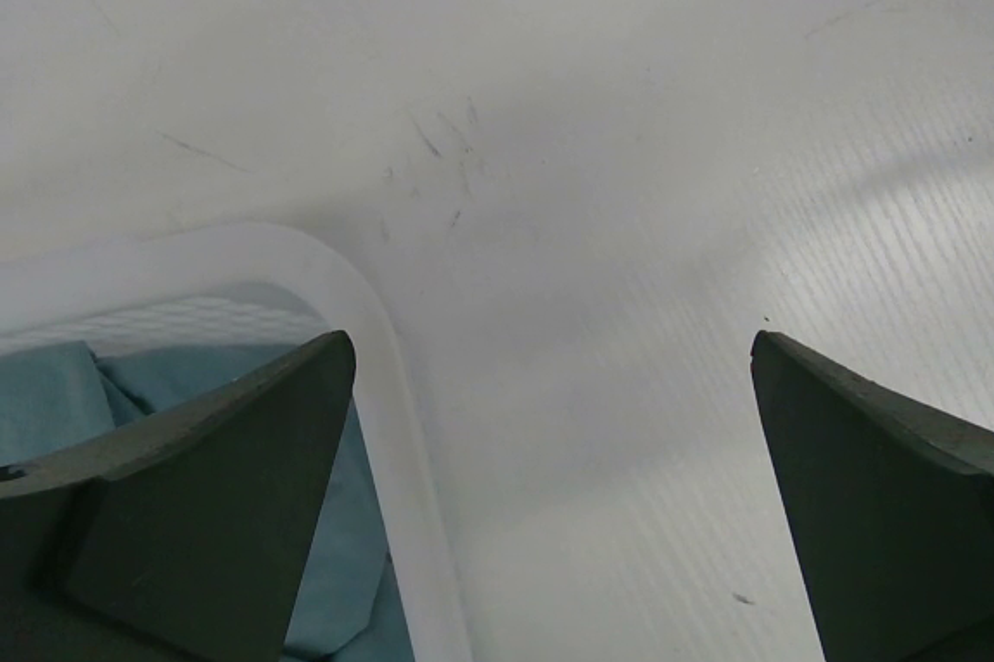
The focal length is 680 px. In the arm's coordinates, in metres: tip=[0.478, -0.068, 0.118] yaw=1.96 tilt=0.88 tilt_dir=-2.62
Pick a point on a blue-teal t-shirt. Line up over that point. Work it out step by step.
Blue-teal t-shirt: at (70, 391)
Spot straight below the gripper: (596, 313)
Error right in the picture ≈ -0.143 m
Error up in the picture ≈ -0.018 m
Picture right, in the arm's axes = (cos(yaw), sin(yaw)) = (cos(1.96), sin(1.96)) = (-0.379, 0.925)
Picture up, in the arm's axes = (-sin(yaw), cos(yaw)) = (-0.925, -0.379)
Move = error right × picture right + error up × picture up = -0.143 × (-0.379, 0.925) + (-0.018) × (-0.925, -0.379) = (0.071, -0.125) m
New position = tip + move = (0.478, -0.068) + (0.071, -0.125) = (0.549, -0.193) m
Length of the move = √(0.071² + (-0.125)²) = 0.144 m
Lined up before moving (within 0.02 m)? 0.144 ≥ 0.02, so no
